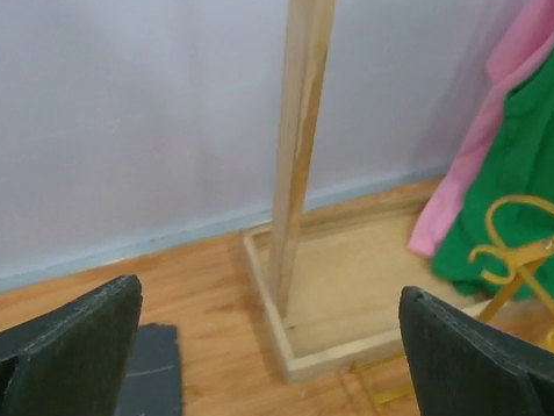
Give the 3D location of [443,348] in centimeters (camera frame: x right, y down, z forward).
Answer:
(4.0, 3.4, 10.9)

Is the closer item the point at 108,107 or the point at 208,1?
the point at 208,1

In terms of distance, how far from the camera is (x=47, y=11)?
1.497 ft

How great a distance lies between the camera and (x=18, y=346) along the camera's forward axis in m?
0.085

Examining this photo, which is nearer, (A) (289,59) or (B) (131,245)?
(A) (289,59)

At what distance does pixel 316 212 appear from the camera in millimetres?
738

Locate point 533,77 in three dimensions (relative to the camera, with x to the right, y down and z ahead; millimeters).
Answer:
(350, -178, 630)

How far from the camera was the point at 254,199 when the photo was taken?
2.587 feet

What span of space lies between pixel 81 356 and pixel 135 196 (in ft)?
1.979

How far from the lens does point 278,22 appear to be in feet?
1.844

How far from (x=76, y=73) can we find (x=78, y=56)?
0.071ft

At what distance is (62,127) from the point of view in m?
0.554

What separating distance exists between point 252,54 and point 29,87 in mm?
263

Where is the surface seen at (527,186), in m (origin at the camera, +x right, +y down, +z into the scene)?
(0.381, -0.032, 0.693)

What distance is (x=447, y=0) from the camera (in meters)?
0.633

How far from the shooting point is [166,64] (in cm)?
54.7

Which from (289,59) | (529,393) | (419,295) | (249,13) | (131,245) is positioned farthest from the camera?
(131,245)

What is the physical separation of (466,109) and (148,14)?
57.8cm

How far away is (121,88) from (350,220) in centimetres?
41.0

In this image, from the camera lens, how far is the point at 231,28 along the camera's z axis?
54.4 cm

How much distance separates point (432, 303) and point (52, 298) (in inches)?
26.48

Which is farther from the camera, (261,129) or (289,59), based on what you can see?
(261,129)

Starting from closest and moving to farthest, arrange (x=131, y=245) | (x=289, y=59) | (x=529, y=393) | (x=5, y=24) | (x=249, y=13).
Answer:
(x=529, y=393) → (x=289, y=59) → (x=5, y=24) → (x=249, y=13) → (x=131, y=245)
